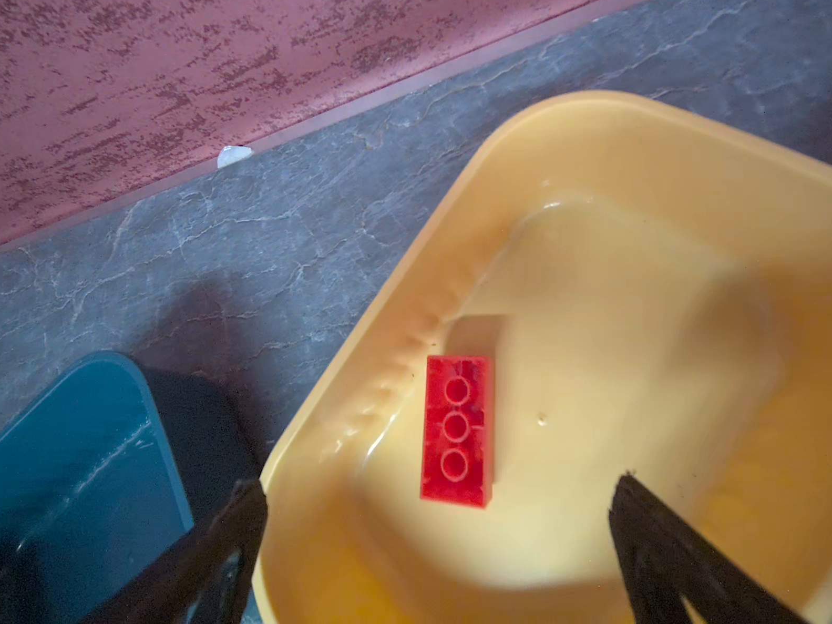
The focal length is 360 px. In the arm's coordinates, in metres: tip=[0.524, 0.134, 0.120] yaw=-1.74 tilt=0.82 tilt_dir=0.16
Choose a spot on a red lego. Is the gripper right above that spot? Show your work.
Red lego: pixel (457, 430)
Going straight down, the gripper lands at: (485, 463)
Offset right in the picture ≈ -0.012 m
Offset up in the picture ≈ 0.013 m
Picture right, in the arm's axes = (cos(yaw), sin(yaw)) = (cos(-1.74), sin(-1.74)) = (-0.168, -0.986)
Picture up, in the arm's axes = (-sin(yaw), cos(yaw)) = (0.986, -0.168)
Move = offset right × picture right + offset up × picture up = -0.012 × (-0.168, -0.986) + 0.013 × (0.986, -0.168) = (0.015, 0.010) m
Goal = tip + move = (0.524, 0.134) + (0.015, 0.010) = (0.539, 0.144) m
Length of the move = √(0.015² + 0.010²) = 0.018 m
Lined up (within 0.02 m)? 0.018 < 0.02, so yes
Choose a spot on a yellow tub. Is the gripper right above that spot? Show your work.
Yellow tub: pixel (645, 156)
Going straight down, the gripper lands at: (485, 463)
Offset right in the picture ≈ 0.081 m
Offset up in the picture ≈ 0.119 m
Picture right, in the arm's axes = (cos(yaw), sin(yaw)) = (cos(-1.74), sin(-1.74)) = (-0.168, -0.986)
Picture up, in the arm's axes = (-sin(yaw), cos(yaw)) = (0.986, -0.168)
Move = offset right × picture right + offset up × picture up = 0.081 × (-0.168, -0.986) + 0.119 × (0.986, -0.168) = (0.104, -0.100) m
Goal = tip + move = (0.524, 0.134) + (0.104, -0.100) = (0.628, 0.034) m
Length of the move = √(0.104² + (-0.100)²) = 0.144 m
Lined up (within 0.02 m)? 0.144 ≥ 0.02, so no
